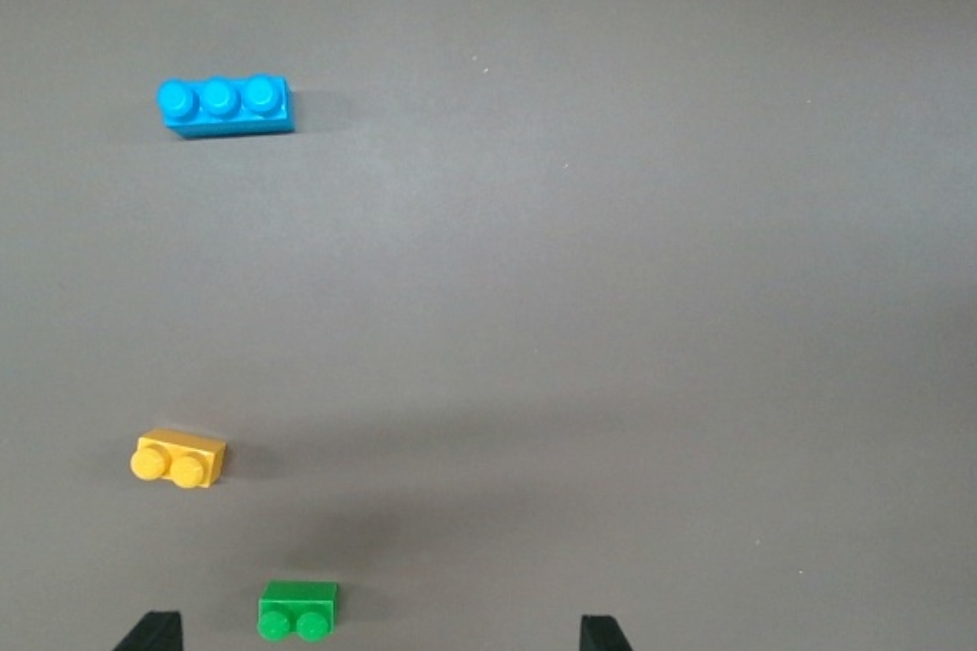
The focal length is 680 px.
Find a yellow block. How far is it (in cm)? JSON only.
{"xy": [184, 459], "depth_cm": 53.7}
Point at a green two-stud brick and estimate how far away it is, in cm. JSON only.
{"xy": [301, 610], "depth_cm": 56.9}
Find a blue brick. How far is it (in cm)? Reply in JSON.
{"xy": [219, 106], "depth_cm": 50.2}
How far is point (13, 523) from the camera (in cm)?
58.8
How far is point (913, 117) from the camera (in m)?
0.573
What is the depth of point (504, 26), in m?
0.549
